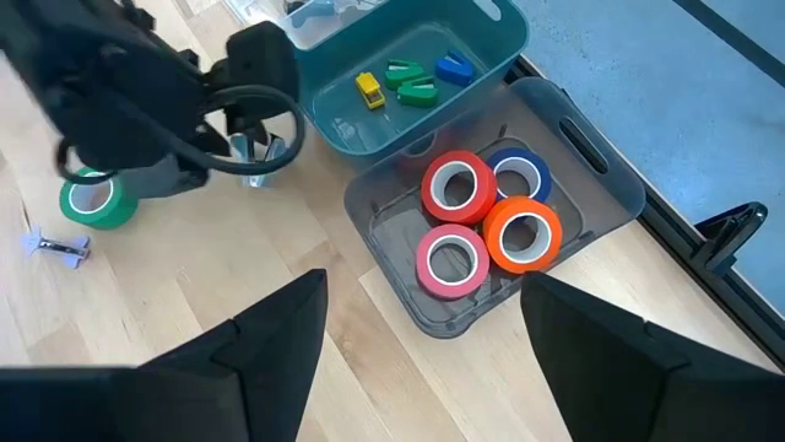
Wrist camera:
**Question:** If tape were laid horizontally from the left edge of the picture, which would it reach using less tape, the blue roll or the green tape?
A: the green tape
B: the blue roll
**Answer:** A

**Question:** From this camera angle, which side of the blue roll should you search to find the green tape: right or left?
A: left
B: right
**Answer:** A

